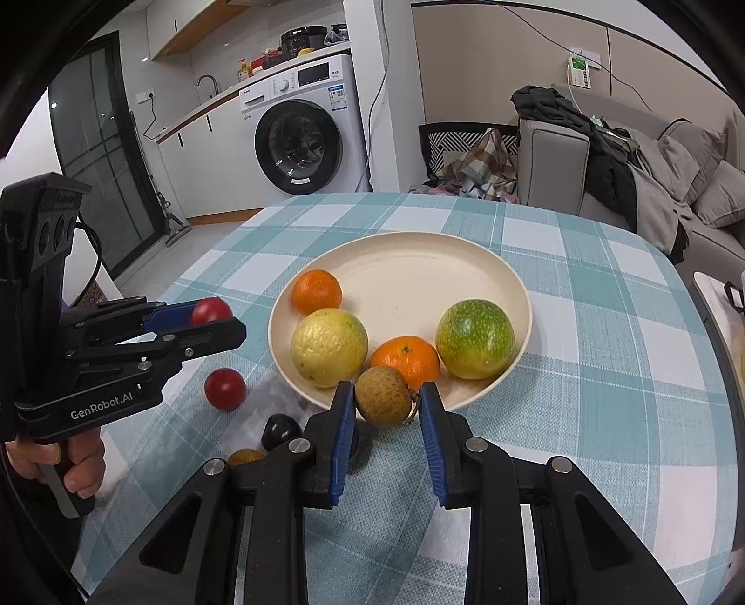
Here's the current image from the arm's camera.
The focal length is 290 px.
the green-yellow fruit @ [475, 339] width across	1.8 inches
depth at the washing machine	45.6 inches
straight-line distance the cream plate @ [419, 265] to the yellow fruit @ [328, 347]	5.6 inches
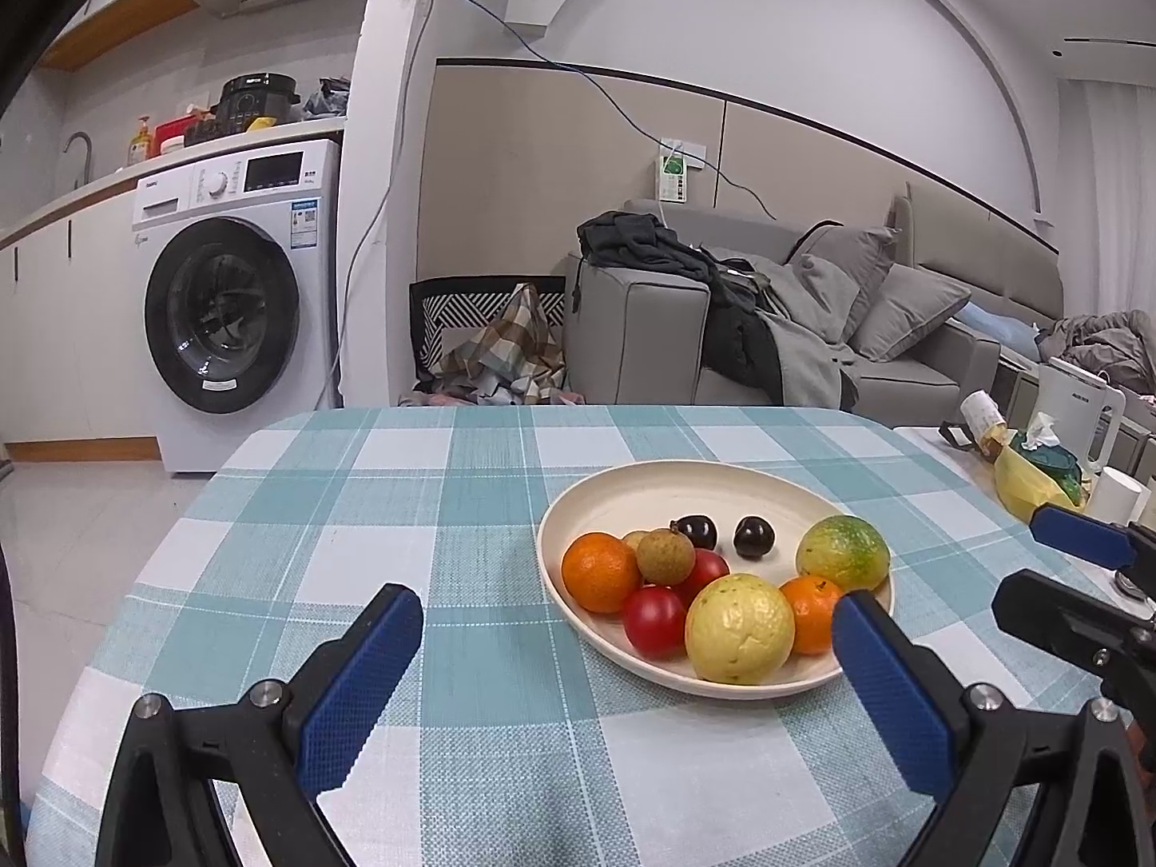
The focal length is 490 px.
the brown longan width across	1.1 inches
depth at the yellow bag	19.9 inches
straight-line distance the yellow bag @ [1029, 489] to the grey sofa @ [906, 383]	31.7 inches
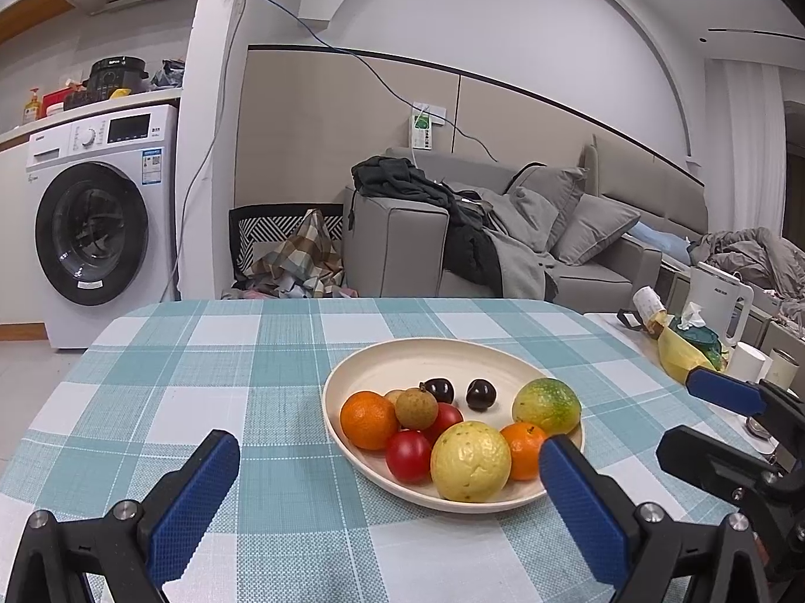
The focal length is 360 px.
depth at the brown longan	8.5 inches
straight-line distance the grey sofa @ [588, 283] to the red tomato @ [408, 456]	51.1 inches
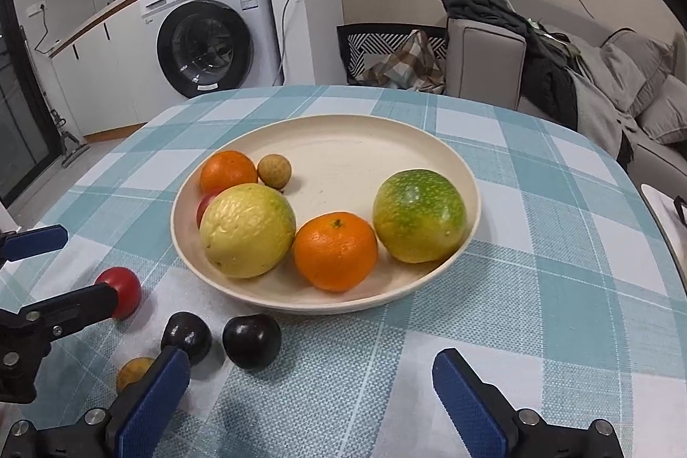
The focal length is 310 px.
depth at the green-and-yellow mottled fruit @ [419, 215]	5.0 inches
straight-line distance the pale yellow round fruit @ [247, 230] to the green-and-yellow mottled fruit @ [419, 215]	3.0 inches
